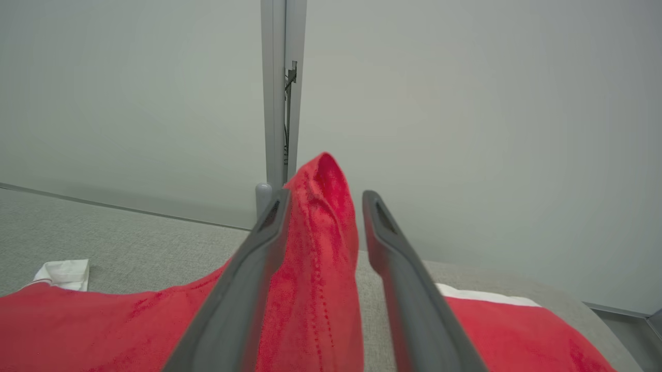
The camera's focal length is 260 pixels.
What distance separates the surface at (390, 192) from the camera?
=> around 515 millimeters
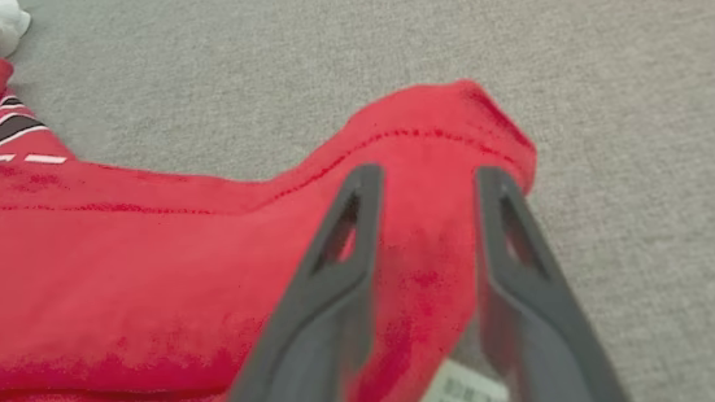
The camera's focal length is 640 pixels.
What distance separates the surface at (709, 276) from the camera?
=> around 146 millimeters
